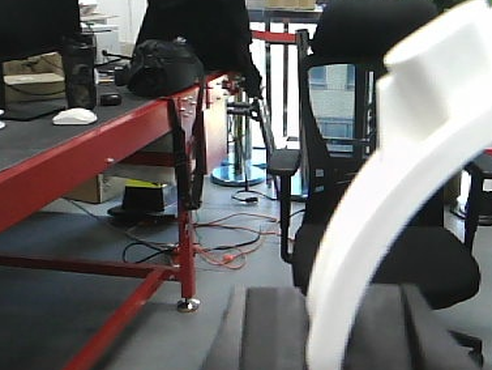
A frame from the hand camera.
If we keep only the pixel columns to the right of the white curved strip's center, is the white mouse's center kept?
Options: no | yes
no
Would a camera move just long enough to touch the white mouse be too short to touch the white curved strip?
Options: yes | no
no
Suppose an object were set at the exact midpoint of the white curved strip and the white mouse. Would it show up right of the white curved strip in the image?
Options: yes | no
no
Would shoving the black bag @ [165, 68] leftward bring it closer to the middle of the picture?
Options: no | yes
no
